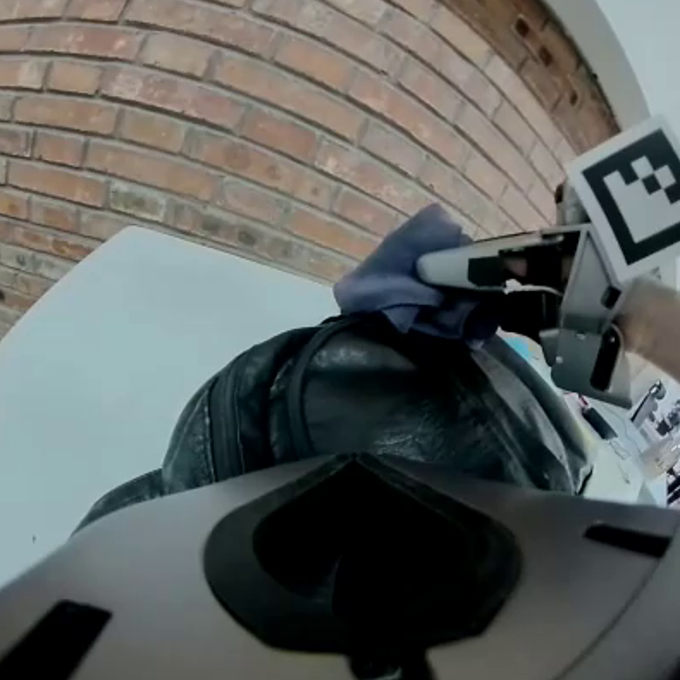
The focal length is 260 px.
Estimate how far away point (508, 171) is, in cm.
42.6
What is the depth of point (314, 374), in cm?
16.1
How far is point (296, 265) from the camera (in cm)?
47.1
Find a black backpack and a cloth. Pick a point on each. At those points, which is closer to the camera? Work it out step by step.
Black backpack: pixel (352, 384), depth ≈ 16.1 cm
Cloth: pixel (386, 283), depth ≈ 20.3 cm
Comparison: 16.1 < 20.3
Closer to the camera: black backpack
